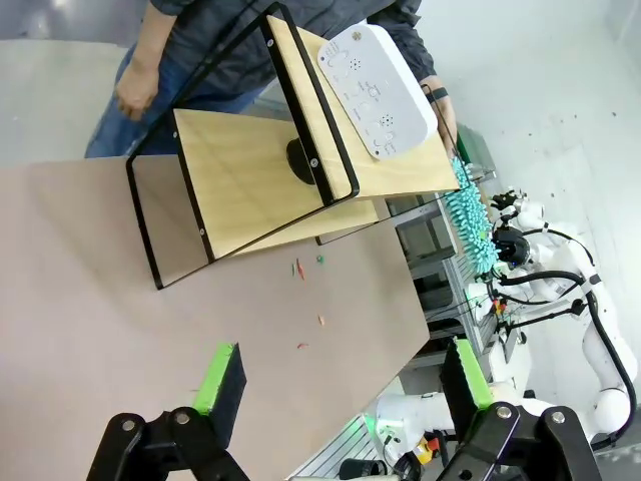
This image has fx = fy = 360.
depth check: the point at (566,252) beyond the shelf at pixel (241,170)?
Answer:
Yes
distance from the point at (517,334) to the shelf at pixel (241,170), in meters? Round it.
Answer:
That's roughly 2.78 m.
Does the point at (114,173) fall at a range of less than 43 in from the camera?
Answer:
Yes
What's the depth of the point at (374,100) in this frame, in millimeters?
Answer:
334 mm from the camera.
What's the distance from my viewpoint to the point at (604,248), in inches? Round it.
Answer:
The depth is 110 in.
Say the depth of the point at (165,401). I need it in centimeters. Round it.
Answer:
Its depth is about 45 cm.
